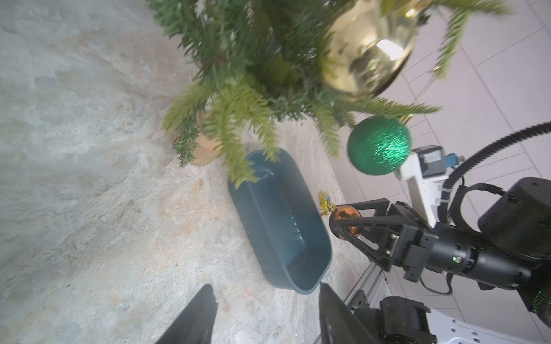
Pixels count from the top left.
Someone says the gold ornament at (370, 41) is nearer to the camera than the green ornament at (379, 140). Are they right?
Yes
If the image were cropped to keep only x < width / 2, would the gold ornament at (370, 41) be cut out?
Yes
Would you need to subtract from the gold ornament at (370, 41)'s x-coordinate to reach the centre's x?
Yes
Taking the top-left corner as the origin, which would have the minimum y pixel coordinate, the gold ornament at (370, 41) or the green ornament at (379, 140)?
The gold ornament
